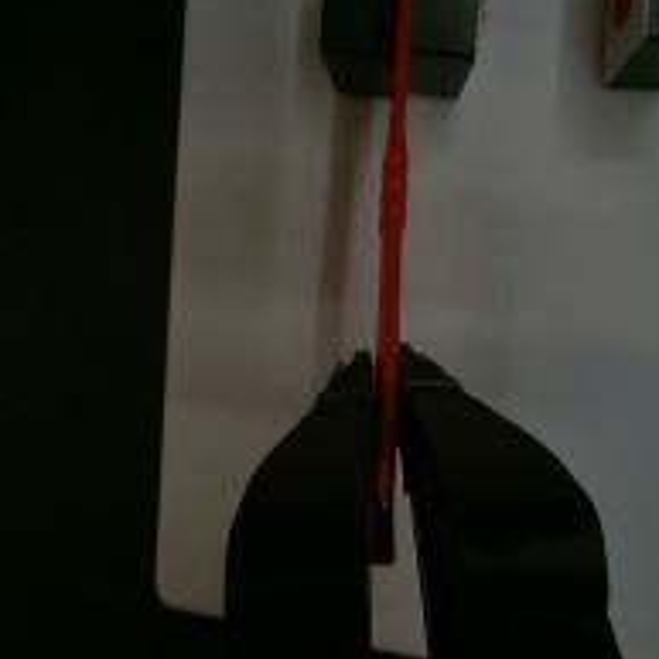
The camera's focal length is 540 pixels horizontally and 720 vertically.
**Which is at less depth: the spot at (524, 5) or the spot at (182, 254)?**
The spot at (524, 5).

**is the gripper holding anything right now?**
yes, it's holding a thin red stick between its jaws.

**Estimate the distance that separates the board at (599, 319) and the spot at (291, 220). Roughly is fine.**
0.11 meters.

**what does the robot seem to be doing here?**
moving or placing a thin stick

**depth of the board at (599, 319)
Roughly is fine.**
0.18 meters.

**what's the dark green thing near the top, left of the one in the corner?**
it looks like a dark green block or small box.

